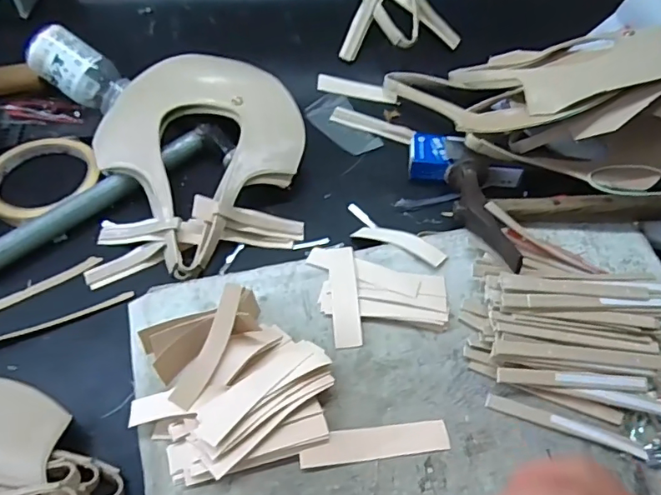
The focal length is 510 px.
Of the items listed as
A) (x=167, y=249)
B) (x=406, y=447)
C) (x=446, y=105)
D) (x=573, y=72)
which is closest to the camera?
(x=406, y=447)

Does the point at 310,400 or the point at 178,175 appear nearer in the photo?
the point at 310,400

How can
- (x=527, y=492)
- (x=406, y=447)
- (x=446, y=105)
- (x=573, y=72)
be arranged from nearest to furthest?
1. (x=527, y=492)
2. (x=406, y=447)
3. (x=573, y=72)
4. (x=446, y=105)

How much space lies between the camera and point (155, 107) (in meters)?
0.464

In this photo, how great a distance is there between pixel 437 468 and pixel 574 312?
0.141 meters

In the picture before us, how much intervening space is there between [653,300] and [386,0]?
1.302 feet

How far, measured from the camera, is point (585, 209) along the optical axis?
1.325 ft

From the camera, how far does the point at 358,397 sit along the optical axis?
1.077 ft

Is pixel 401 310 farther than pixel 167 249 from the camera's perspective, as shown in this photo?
No

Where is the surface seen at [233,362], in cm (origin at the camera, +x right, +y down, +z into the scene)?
(-6.1, 7.4, 32.7)

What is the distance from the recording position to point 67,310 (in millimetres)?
396

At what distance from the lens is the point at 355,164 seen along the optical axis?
1.623 ft

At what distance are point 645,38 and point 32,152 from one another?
0.575m

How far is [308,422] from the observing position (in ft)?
1.014

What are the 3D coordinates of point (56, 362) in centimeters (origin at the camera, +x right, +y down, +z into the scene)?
(-19.3, 8.3, 37.3)

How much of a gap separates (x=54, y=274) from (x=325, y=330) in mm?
227

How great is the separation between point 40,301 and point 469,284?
32.7 centimetres

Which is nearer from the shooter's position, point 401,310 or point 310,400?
point 310,400

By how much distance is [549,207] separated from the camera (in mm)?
406

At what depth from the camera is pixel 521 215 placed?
40.7 cm

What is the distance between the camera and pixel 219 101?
47.7cm

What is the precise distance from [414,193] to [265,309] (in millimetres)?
189

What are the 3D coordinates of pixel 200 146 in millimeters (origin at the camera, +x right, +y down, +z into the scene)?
(-118, -92, 485)
